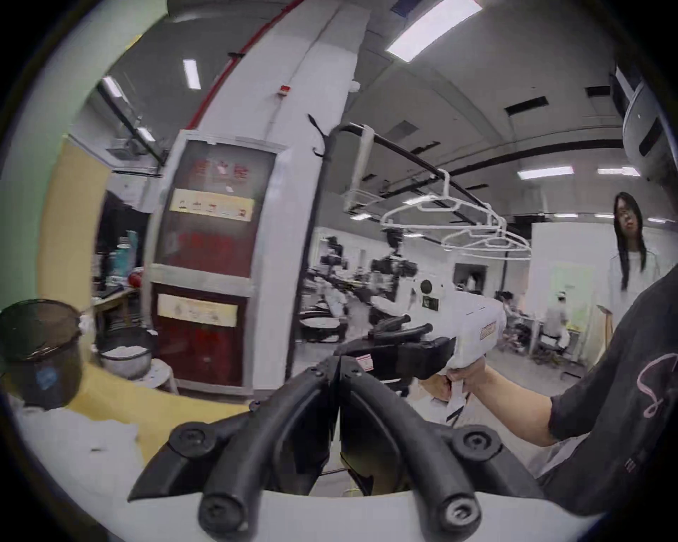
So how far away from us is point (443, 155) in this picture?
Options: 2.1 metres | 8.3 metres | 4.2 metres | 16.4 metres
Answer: 4.2 metres
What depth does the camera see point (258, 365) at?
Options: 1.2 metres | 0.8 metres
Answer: 1.2 metres
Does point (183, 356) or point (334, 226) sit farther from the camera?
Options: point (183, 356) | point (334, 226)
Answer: point (334, 226)
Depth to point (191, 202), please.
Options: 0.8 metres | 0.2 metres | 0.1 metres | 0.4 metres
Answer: 0.8 metres
